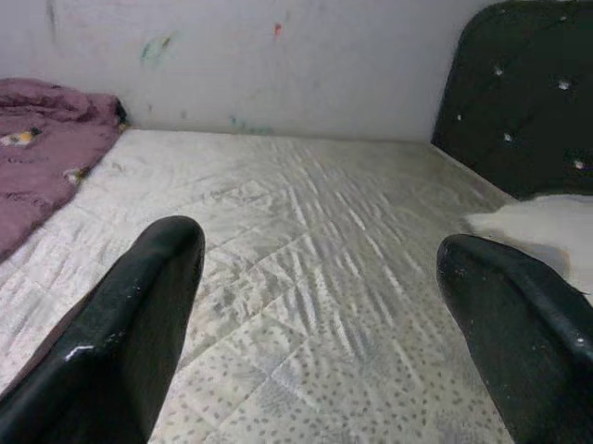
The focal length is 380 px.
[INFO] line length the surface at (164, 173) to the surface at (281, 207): 37.3 centimetres
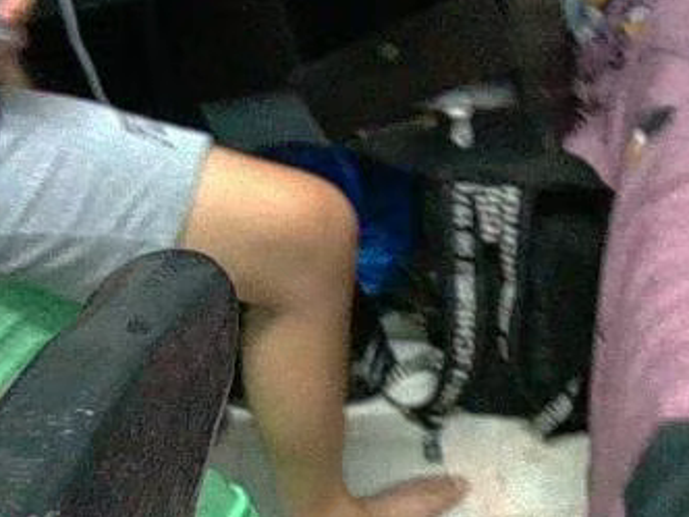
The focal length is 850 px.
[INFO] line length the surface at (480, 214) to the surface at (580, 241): 13.1 centimetres
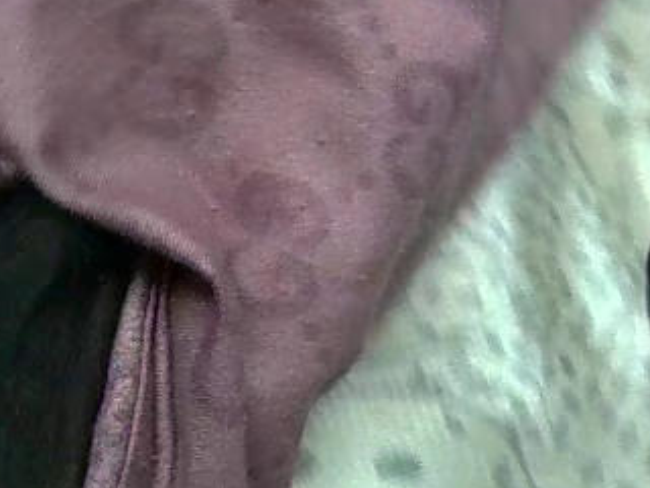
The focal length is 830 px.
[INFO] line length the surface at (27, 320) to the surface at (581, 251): 13.3 centimetres
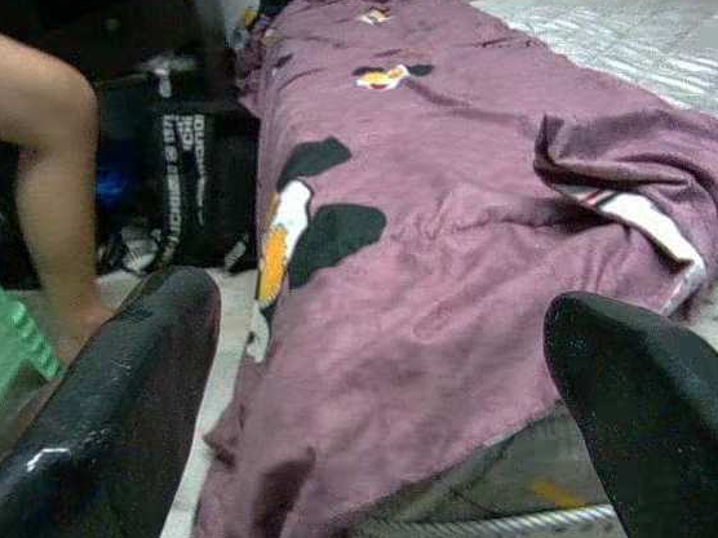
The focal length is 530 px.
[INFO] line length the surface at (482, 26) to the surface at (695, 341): 106.9 centimetres
